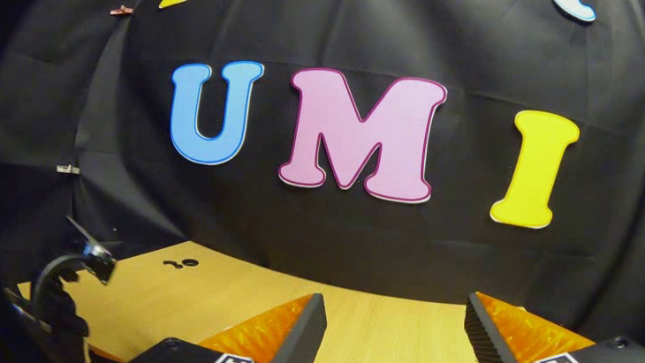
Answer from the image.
In this picture, how far from the camera is point (307,237)?
A. 16 centimetres B. 72 centimetres C. 34 centimetres D. 7 centimetres
Answer: B
Is the camera closer to point (360,323) than to point (309,188)?
A. Yes B. No
Answer: A
Work out which of point (356,84) and point (352,328) is closer to the camera.
A. point (356,84) B. point (352,328)
Answer: B
What's the range from the camera to point (490,102)?
A. 51 centimetres B. 12 centimetres C. 6 centimetres D. 25 centimetres
Answer: A
Between point (356,84) and point (352,328), how far is it?
A. 8 centimetres B. 30 centimetres C. 60 centimetres D. 15 centimetres
Answer: C
